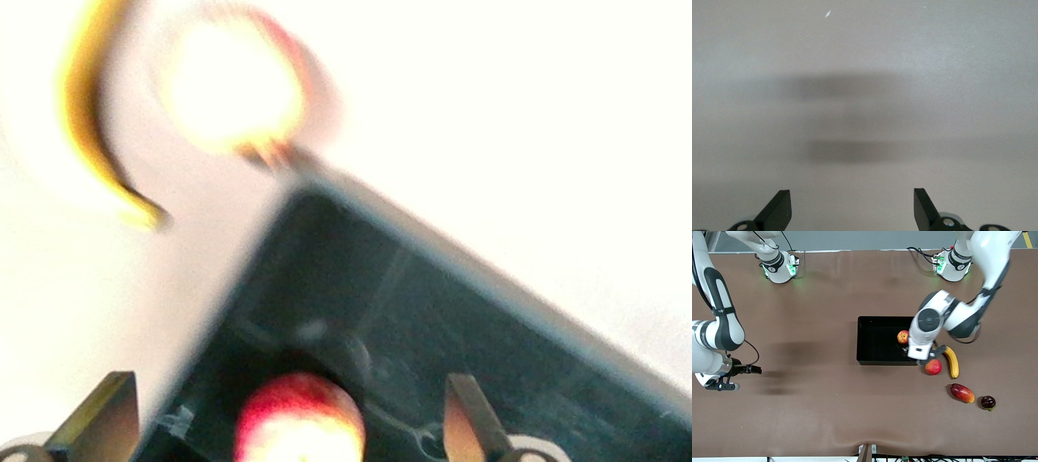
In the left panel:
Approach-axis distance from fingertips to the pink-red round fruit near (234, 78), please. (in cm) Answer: The pink-red round fruit near (234, 78): 8.8 cm.
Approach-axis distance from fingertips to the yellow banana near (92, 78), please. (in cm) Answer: The yellow banana near (92, 78): 16.9 cm.
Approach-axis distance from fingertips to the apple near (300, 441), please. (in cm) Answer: The apple near (300, 441): 11.7 cm.
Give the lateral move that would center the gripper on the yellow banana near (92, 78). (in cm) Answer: It's 13.3 cm to the left.
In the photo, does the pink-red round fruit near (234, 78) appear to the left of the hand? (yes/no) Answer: Yes
